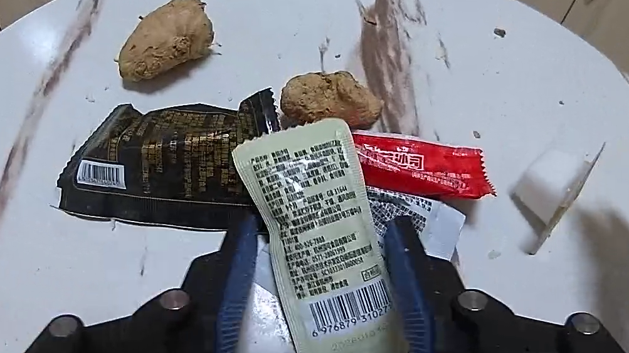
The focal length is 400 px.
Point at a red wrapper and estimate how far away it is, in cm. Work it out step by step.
Location: (419, 166)
Edge pixels: (419, 196), (428, 142)
Size in pixels = sqrt((428 - 419)^2 + (196 - 142)^2) = 55 px
Real size: about 2.0 cm
Distance = focal length * real size / size in pixels = 400 * 2.0 / 55 = 14.5 cm
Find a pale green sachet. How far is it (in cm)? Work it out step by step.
Location: (313, 210)
Edge pixels: (272, 269), (377, 235)
Size in pixels = sqrt((377 - 272)^2 + (269 - 235)^2) = 110 px
Real size: about 3.4 cm
Distance = focal length * real size / size in pixels = 400 * 3.4 / 110 = 12.4 cm
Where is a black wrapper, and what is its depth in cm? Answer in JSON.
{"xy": [156, 166], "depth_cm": 13.4}
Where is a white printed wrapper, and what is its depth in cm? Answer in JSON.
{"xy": [429, 219], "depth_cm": 13.1}
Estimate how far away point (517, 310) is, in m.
0.124
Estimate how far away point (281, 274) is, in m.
0.116
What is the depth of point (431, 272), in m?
0.093
